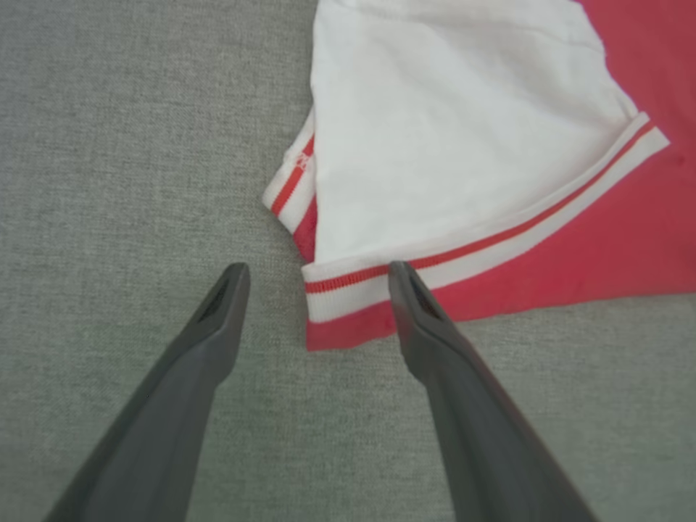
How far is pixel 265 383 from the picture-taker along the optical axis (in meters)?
0.120

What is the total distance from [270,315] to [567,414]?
0.121m

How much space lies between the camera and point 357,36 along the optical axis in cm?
14.1

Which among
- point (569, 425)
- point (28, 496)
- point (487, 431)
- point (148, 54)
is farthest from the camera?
point (569, 425)

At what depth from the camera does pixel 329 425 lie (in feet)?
0.409

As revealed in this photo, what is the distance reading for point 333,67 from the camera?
0.137 metres

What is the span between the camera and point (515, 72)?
0.486 feet

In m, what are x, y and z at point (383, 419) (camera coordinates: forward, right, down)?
(0.130, 0.013, 0.056)

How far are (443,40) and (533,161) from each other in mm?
61

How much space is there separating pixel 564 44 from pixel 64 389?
0.227 metres

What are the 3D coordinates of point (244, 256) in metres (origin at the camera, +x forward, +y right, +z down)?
(0.122, -0.036, -0.002)

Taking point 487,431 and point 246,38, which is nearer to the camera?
point 487,431

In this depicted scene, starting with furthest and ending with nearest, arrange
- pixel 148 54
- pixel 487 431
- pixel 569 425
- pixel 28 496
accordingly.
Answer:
pixel 569 425, pixel 148 54, pixel 28 496, pixel 487 431

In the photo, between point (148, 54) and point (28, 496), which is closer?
point (28, 496)

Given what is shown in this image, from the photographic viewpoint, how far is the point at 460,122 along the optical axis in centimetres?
14.3

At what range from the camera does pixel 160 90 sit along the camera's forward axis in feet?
0.400

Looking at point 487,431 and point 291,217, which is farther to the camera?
point 291,217

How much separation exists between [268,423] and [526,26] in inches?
7.14

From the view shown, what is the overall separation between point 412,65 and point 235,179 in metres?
0.085

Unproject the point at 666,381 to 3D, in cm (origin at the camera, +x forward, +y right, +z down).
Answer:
(15.7, 13.1, 5.0)

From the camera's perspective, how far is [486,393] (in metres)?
0.070

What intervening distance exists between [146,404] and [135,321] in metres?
0.064

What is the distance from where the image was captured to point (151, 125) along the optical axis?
12.0 cm
